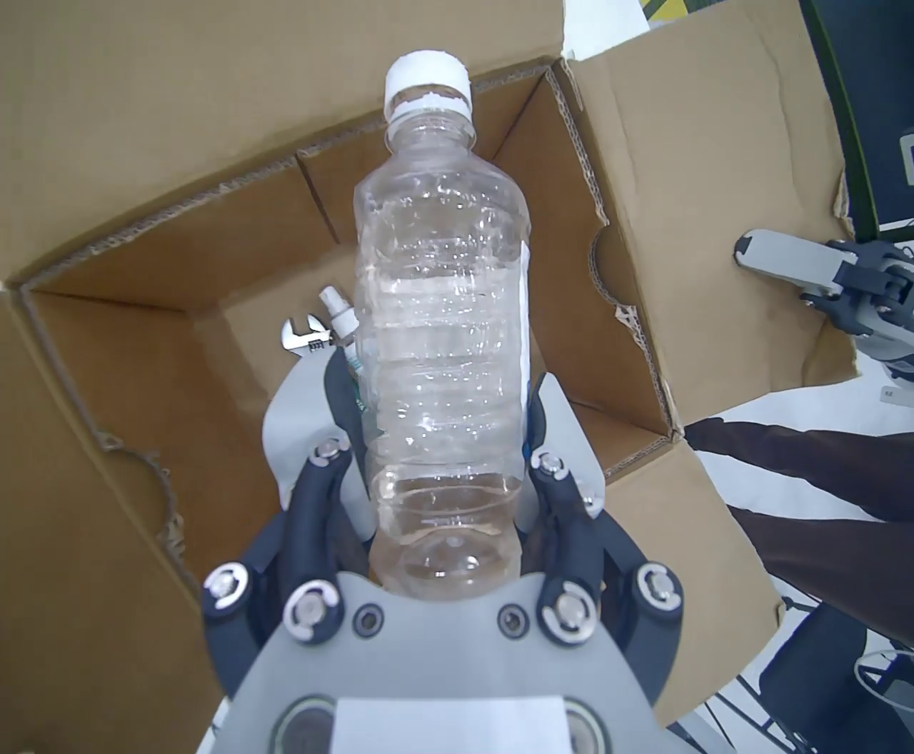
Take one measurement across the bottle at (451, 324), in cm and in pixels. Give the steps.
True span ≈ 5.2 cm
Opposite edges: (360, 326), (527, 324)
Apparent span = sqrt((527 - 360)^2 + (326 - 324)^2) = 167 px
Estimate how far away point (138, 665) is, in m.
0.127
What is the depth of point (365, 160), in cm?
19.1
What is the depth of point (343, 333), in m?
0.287
